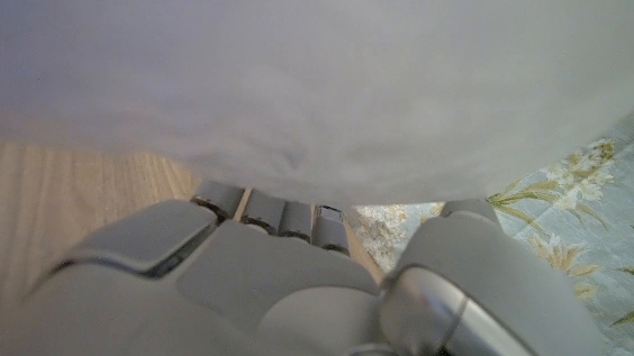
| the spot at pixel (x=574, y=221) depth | 35.7 centimetres. |
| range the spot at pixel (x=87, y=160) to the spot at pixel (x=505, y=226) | 50.0 centimetres. |
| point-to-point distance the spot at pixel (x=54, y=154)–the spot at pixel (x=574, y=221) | 56.1 centimetres. |
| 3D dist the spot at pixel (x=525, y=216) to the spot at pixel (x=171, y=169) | 47.6 centimetres. |
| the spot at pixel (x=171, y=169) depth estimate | 20.8 centimetres. |
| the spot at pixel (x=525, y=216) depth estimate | 38.2 centimetres. |
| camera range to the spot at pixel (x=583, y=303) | 33.3 centimetres. |
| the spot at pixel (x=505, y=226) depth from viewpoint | 39.0 centimetres. |
